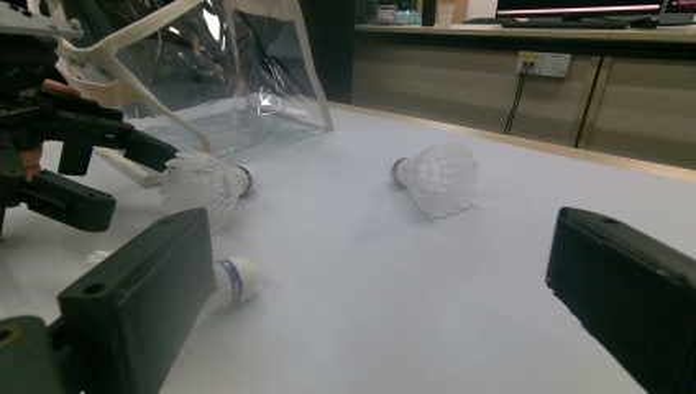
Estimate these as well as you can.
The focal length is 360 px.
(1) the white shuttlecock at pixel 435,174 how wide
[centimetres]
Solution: 6 cm
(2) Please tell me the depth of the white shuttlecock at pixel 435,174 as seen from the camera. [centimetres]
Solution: 30 cm
